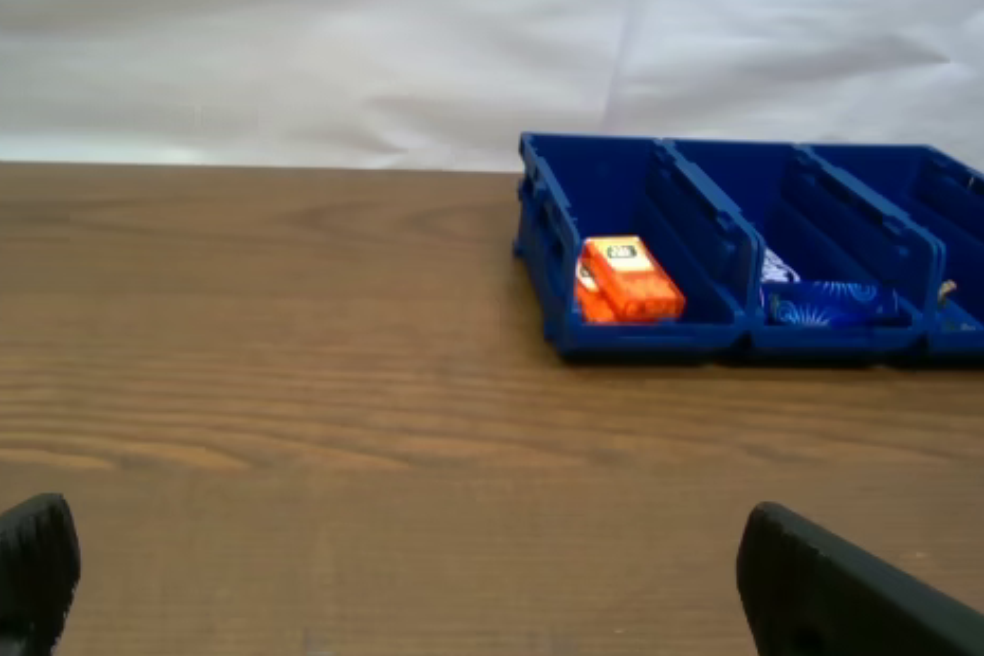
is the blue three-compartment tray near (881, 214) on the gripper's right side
Yes.
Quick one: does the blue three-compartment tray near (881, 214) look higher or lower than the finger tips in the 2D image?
The blue three-compartment tray near (881, 214) is higher in the 2D image.
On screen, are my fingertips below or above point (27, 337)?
The fingertips appear below point (27, 337) in the 2D image.
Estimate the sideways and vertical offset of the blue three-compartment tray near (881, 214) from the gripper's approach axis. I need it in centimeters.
Move the gripper 26.0 cm to the right and 6.2 cm down.
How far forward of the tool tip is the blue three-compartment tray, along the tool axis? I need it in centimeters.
That'd be 31.6 cm.
